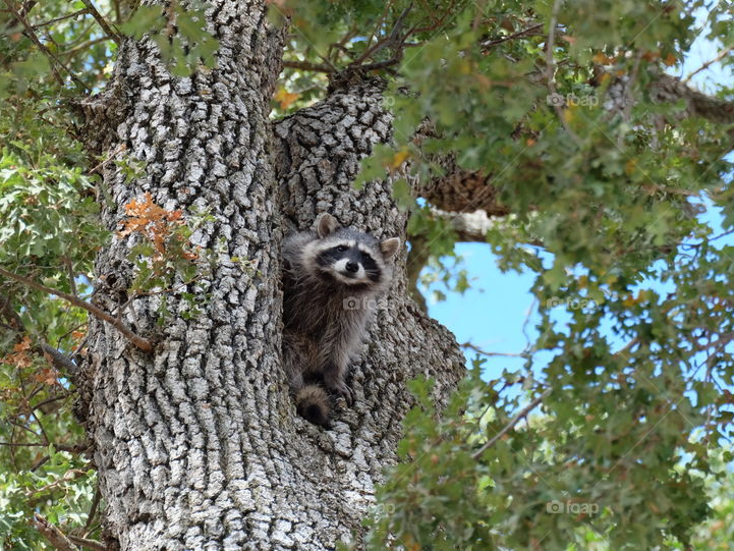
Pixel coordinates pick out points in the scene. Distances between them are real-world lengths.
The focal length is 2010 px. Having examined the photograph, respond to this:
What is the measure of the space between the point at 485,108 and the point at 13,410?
5.55 m

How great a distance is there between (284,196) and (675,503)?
6546mm

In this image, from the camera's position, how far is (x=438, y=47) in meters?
5.79

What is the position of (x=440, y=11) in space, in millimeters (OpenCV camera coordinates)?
(486, -1750, 13317)

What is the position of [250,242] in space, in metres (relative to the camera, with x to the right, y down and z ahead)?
(-0.58, -0.16, 10.10)

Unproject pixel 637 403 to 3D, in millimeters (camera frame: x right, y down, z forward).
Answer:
(852, 404, 6320)

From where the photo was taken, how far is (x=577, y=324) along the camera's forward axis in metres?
6.60

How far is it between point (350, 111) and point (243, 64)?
174cm

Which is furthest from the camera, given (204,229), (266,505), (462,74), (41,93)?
(41,93)

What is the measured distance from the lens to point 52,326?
48.8 ft

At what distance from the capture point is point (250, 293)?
385 inches

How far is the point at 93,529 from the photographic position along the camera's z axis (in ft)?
33.9

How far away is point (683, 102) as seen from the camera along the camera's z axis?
22.2ft

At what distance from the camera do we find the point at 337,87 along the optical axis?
14.5 meters

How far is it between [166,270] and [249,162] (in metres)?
2.00

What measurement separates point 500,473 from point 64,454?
12.1 feet

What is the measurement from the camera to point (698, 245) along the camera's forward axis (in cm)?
700

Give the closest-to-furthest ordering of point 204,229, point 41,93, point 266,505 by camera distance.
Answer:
point 266,505 < point 204,229 < point 41,93

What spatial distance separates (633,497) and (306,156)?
7005 millimetres

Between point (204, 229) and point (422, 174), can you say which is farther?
point (204, 229)

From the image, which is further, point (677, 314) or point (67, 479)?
point (67, 479)

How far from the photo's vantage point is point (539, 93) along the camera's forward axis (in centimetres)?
620

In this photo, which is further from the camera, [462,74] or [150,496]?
[150,496]
